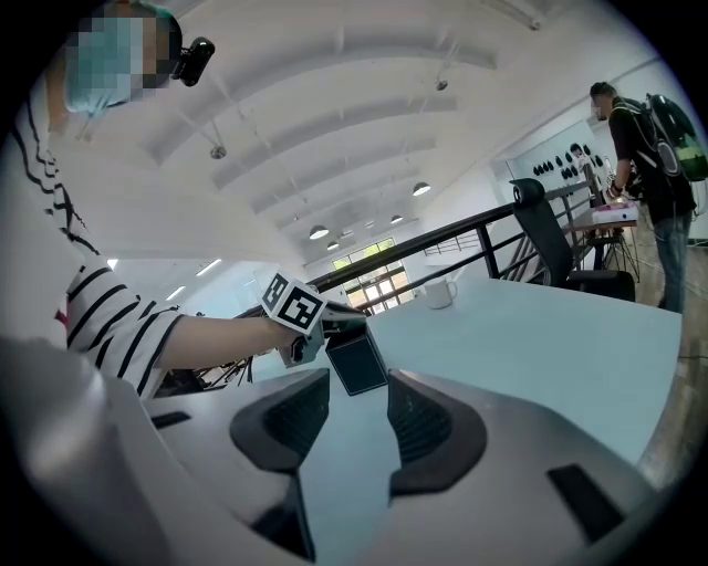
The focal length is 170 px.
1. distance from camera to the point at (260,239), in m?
4.560 m.
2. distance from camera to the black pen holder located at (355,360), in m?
0.305 m.
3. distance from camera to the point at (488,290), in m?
0.528 m.
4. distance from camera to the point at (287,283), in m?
0.237 m.
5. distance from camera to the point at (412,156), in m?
4.503 m.
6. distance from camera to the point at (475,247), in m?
4.899 m.
